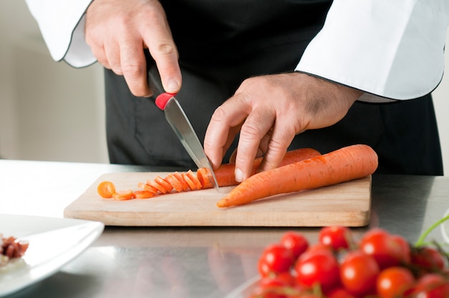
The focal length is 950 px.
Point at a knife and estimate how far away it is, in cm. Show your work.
Pixel: (180, 124)
Edge pixels: (148, 71), (219, 191)
Span in the image = sqrt((219 - 148)^2 + (191 - 71)^2) = 139 px
Actual span: about 16.9 cm
Distance from the camera = focal length * actual span / span in the image = 950 * 16.9 / 139 = 115.5 cm
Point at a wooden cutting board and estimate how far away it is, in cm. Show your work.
Pixel: (210, 215)
Edge pixels: (68, 206), (369, 208)
Span in the image = sqrt((369 - 68)^2 + (208 - 206)^2) = 301 px
Actual span: about 32.7 cm
Distance from the camera = focal length * actual span / span in the image = 950 * 32.7 / 301 = 103.2 cm
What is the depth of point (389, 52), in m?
1.174
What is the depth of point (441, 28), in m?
1.212
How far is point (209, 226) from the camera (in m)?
1.032
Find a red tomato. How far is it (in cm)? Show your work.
Pixel: (359, 273)
Edge pixels: (354, 251), (363, 295)
Span in the image = sqrt((363 - 354)^2 + (295 - 251)^2) = 45 px
Actual span: about 3.3 cm
Distance from the camera = focal length * actual span / span in the image = 950 * 3.3 / 45 = 69.7 cm
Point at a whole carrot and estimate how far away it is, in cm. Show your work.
Pixel: (305, 174)
Edge pixels: (216, 204), (376, 155)
Span in the image = sqrt((376 - 216)^2 + (204 - 155)^2) = 167 px
Actual span: about 19.3 cm
Distance from the camera = focal length * actual span / span in the image = 950 * 19.3 / 167 = 109.8 cm
